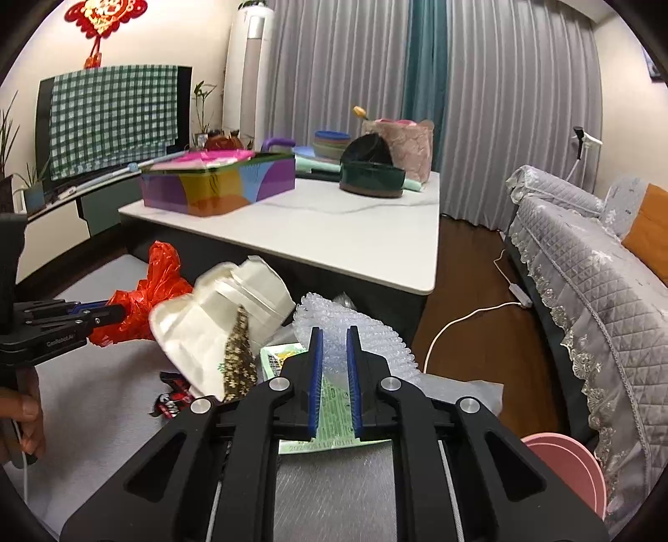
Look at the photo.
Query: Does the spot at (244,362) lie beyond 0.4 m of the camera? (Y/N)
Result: N.
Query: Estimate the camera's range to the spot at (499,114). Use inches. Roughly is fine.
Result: Approximately 53 in.
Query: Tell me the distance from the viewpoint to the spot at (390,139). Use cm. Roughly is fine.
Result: Approximately 66 cm.
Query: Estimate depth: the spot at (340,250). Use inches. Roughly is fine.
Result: Approximately 11 in.
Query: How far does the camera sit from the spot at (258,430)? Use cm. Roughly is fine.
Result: Approximately 6 cm.
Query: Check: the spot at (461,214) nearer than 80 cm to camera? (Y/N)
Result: N.
